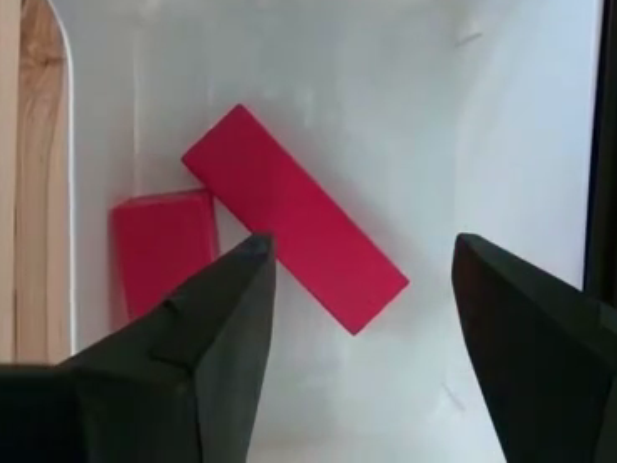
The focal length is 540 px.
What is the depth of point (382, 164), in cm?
21.3
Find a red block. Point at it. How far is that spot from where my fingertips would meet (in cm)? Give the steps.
Where the fingertips would meet: at (374, 261), depth ≈ 11.0 cm
Red block: at (251, 176), depth ≈ 19.1 cm
Ahead = object depth - fingertip depth = 19.1 - 11.0 = 8.1 cm
Right of the fingertips ≈ -3.6 cm
Down from the fingertips ≈ -1.6 cm
Distance = sqrt(ahead^2 + right^2 + down^2) = sqrt(8.1^2 + (-3.6)^2 + (-1.6)^2) = 9.0 cm
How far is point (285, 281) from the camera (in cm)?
21.2
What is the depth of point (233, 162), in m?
0.189
